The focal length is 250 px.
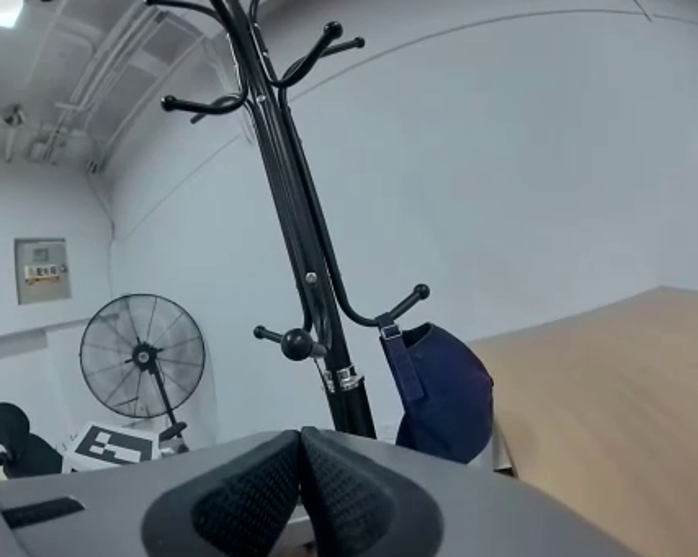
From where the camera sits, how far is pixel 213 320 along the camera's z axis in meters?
1.339

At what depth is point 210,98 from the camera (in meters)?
1.276

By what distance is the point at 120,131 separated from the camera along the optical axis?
4.857 feet

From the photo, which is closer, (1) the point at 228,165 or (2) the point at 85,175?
(1) the point at 228,165

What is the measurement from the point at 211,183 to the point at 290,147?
1315 mm

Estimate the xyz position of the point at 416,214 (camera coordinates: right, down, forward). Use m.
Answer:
(0.288, -0.271, 1.060)

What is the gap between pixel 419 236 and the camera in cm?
106.0

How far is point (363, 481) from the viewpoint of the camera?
6.1 cm

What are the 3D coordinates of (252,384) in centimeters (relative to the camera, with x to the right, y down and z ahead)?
(-55.1, 62.3, 128.3)

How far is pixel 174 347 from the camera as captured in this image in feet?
4.104

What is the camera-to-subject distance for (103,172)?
5.405 feet

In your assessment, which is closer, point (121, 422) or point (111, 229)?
point (121, 422)

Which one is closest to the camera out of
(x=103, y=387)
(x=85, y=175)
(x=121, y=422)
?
(x=103, y=387)

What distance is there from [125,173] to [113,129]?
47.9 centimetres

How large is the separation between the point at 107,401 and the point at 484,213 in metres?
2.184

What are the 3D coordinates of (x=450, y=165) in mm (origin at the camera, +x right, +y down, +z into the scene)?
(439, -478, 1016)

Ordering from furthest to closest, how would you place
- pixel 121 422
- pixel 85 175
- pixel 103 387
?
pixel 85 175
pixel 121 422
pixel 103 387

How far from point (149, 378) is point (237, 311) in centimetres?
75.7

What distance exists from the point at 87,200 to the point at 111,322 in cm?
145.0

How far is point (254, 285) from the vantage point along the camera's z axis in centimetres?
125.0

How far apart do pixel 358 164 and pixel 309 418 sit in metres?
1.310

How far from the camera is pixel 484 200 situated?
3.240ft
